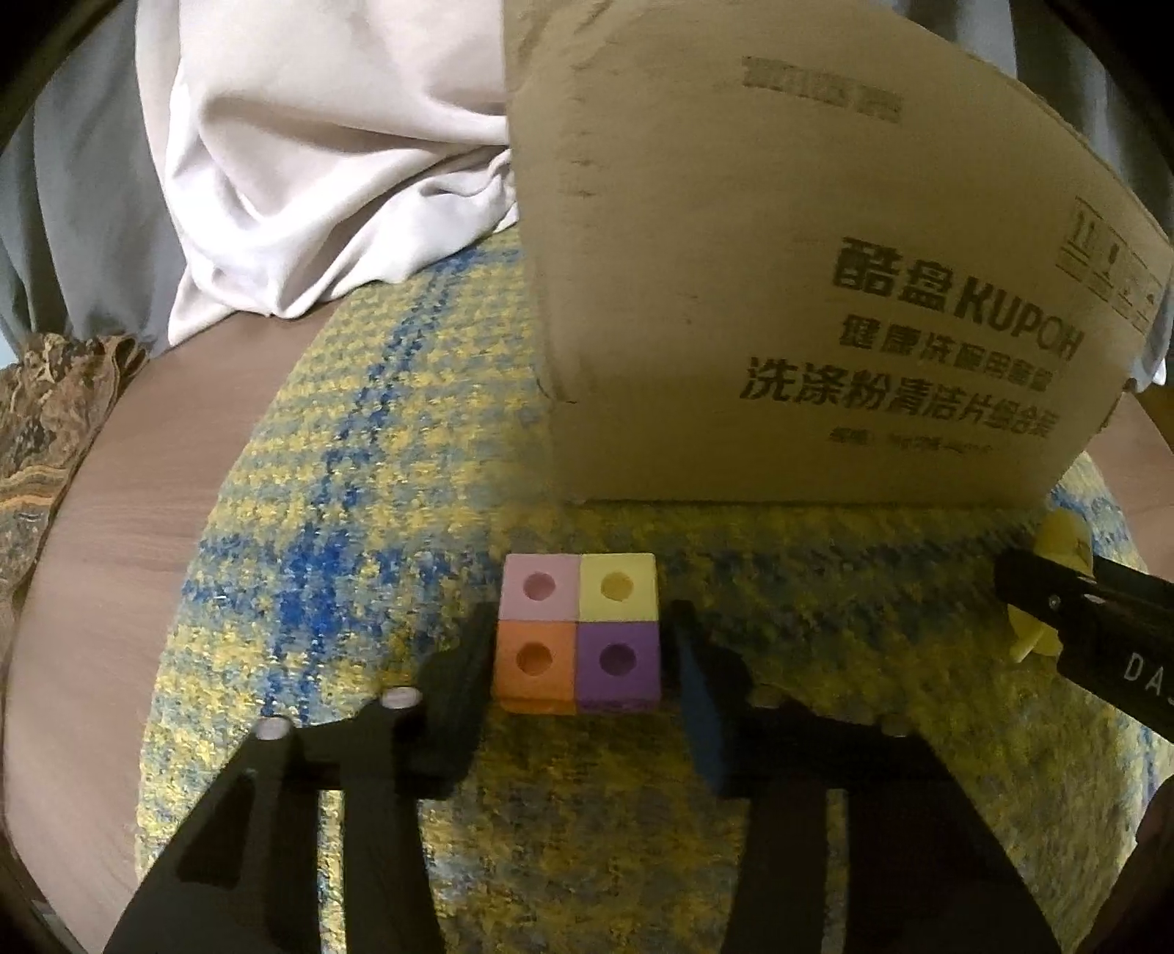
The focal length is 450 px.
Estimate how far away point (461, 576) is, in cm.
13.7
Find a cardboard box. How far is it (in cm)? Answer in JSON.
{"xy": [821, 256], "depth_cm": 7.5}
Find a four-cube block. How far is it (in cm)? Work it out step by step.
Position in the image: (577, 621)
Opposite edges: (498, 634), (658, 633)
Apparent span = sqrt((658 - 498)^2 + (634 - 633)^2) = 160 px
Actual span ≈ 3.9 cm
Distance = focal length * actual span / apparent span = 450 * 3.9 / 160 = 11.0 cm
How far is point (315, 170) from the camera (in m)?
0.233
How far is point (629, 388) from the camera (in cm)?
11.0
